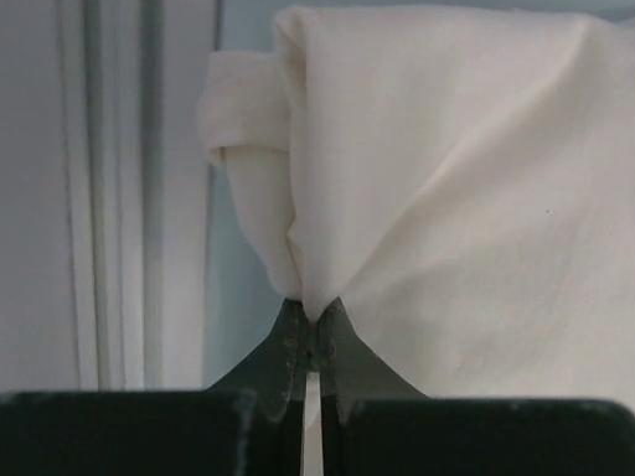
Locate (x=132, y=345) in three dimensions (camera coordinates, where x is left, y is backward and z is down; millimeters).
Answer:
(82, -212, 47)

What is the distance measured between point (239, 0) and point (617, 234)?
0.146 meters

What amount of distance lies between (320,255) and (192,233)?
0.076 m

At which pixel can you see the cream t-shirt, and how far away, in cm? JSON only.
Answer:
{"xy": [478, 196], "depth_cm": 15.7}

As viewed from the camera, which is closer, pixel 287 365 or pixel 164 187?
pixel 287 365

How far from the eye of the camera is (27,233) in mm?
188

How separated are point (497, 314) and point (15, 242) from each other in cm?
18.2

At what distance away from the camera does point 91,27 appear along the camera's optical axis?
174mm

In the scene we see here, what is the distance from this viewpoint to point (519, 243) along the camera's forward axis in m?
0.161

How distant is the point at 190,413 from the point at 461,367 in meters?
0.154

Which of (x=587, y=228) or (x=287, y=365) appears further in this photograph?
(x=587, y=228)

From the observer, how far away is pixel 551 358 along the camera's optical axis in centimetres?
17.2

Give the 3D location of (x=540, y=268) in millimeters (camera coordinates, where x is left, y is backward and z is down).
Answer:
(-76, -165, 10)

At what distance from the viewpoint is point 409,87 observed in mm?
139

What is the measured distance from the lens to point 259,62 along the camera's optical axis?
5.59 inches

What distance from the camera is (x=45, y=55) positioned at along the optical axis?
0.574 feet

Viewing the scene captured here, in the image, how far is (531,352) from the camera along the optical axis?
0.561 ft

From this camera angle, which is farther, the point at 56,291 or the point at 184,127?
the point at 56,291

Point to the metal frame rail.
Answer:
(106,196)
